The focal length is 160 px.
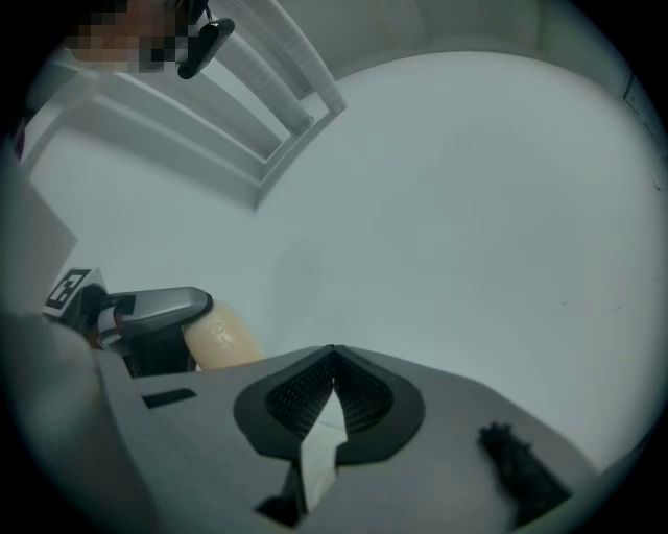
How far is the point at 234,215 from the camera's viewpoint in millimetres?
617

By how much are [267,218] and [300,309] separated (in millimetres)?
413

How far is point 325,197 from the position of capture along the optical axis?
0.49 m

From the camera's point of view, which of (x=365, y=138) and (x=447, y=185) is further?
(x=365, y=138)

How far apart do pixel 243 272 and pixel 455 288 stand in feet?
2.45

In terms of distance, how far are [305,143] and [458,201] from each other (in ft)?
2.22

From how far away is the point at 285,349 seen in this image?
469 millimetres

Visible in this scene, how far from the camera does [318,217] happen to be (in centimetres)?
49.1

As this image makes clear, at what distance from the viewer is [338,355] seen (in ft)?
0.31

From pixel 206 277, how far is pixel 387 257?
62.2cm

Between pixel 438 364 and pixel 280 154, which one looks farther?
pixel 280 154

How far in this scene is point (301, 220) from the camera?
0.53 m

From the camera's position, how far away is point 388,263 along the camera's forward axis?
36.6 cm

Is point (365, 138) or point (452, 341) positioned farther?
point (365, 138)

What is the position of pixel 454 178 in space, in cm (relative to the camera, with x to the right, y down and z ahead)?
(30.5, -22.5, 31.4)

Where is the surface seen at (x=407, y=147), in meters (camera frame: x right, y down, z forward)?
(0.220, -0.363, 0.386)

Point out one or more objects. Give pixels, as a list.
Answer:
- soap [225, 339]

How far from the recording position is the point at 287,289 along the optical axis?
1.649 ft
